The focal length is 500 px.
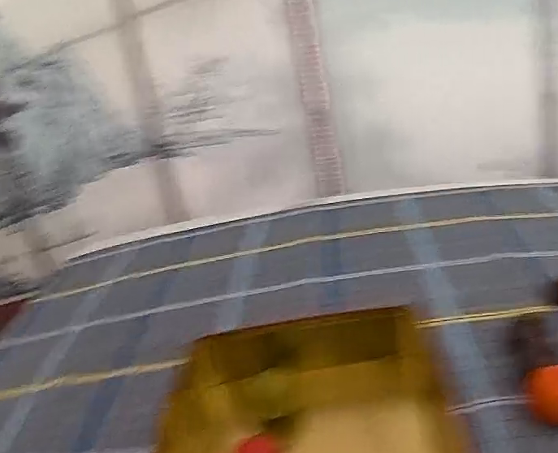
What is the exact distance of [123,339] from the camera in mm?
500

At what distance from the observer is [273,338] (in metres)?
0.369

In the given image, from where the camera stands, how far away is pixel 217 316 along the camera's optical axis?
1.626 feet

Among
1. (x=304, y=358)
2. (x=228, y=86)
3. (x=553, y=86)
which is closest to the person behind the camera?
(x=304, y=358)

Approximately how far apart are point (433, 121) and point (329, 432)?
0.837 meters

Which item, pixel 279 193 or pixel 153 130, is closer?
pixel 279 193

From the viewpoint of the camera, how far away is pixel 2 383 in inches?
18.89

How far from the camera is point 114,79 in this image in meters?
1.253

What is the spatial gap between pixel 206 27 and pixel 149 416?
0.951 meters

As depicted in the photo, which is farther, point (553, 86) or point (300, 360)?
point (553, 86)

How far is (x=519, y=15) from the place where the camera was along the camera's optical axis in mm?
891

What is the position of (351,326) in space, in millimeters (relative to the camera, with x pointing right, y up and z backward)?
(53, -74, -361)

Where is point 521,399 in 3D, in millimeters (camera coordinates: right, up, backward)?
(168, -113, -300)

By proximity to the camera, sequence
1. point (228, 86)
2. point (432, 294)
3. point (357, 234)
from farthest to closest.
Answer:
point (228, 86) > point (357, 234) > point (432, 294)

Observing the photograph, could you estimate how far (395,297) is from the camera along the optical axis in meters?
0.458

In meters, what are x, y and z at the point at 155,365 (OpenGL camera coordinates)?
(-0.116, -0.124, -0.440)

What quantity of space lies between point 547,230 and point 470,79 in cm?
53.5

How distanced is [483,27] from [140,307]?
841mm

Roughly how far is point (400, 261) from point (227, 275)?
0.199 m

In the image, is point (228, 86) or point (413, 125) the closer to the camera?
point (413, 125)

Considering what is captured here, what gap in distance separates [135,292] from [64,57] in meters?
0.945

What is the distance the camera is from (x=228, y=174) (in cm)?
123.2

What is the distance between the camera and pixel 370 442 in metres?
0.299
